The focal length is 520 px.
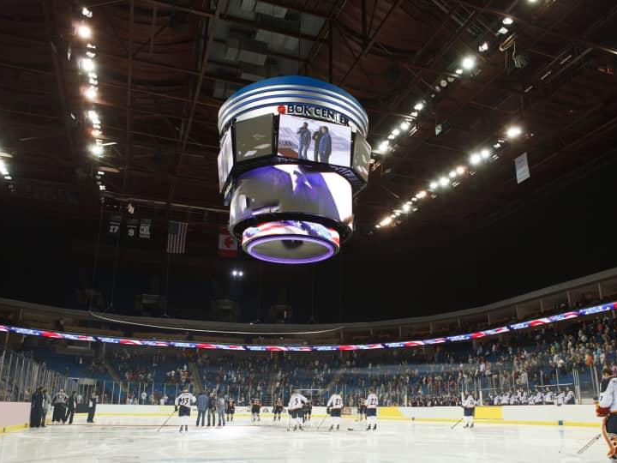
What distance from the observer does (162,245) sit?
35953 millimetres

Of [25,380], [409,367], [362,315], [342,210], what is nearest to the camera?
[342,210]

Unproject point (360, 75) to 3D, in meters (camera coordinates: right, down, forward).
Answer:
(1.74, -5.21, 17.44)

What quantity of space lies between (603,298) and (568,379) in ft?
16.0

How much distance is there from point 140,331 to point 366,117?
30776 millimetres

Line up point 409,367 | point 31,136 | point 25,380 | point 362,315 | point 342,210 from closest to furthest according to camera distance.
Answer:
point 342,210 → point 25,380 → point 31,136 → point 409,367 → point 362,315

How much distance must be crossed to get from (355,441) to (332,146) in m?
7.57

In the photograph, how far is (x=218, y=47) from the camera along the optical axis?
16.0m

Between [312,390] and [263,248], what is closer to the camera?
[263,248]

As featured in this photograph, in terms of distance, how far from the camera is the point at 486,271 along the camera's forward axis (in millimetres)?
29418

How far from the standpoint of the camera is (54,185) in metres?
27.6

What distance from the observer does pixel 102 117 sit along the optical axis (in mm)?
20185

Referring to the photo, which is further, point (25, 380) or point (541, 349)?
point (541, 349)

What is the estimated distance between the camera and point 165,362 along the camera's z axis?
35501mm

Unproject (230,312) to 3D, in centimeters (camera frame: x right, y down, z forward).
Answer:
(-540, 566, 3674)

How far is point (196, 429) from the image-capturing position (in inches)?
797

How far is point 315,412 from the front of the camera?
3015 centimetres

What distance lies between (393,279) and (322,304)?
5510 mm

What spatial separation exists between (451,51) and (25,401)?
18.7 meters

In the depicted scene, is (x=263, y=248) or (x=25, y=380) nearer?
(x=263, y=248)

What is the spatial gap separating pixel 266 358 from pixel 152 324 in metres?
8.22

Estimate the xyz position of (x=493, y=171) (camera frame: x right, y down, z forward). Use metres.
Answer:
(8.62, -2.82, 24.05)

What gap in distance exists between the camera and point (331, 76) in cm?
1308
